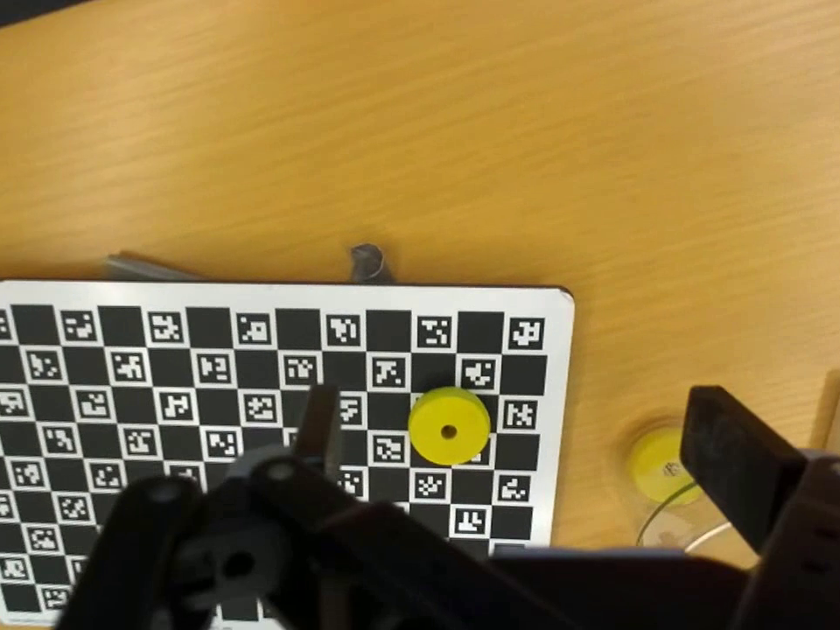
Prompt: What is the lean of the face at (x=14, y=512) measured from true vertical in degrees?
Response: 86°.

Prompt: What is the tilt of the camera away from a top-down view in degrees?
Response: 16°.

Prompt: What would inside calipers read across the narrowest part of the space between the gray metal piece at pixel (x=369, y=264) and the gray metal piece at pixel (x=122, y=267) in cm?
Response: 6.9 cm.

